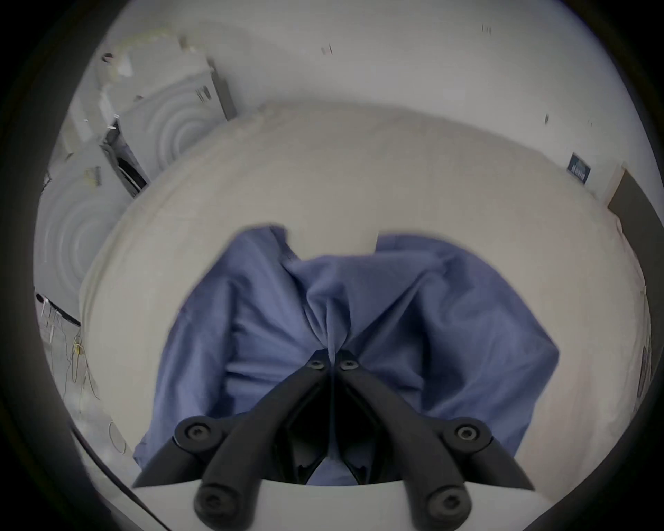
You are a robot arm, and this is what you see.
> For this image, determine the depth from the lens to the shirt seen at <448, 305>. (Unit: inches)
5.2 in
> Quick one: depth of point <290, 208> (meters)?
0.247 m
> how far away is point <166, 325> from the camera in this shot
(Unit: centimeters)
17.5 cm
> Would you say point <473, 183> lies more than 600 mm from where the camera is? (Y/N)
N
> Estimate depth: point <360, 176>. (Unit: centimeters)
27.2 cm
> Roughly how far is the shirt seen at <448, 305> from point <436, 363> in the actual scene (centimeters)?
4.5 cm
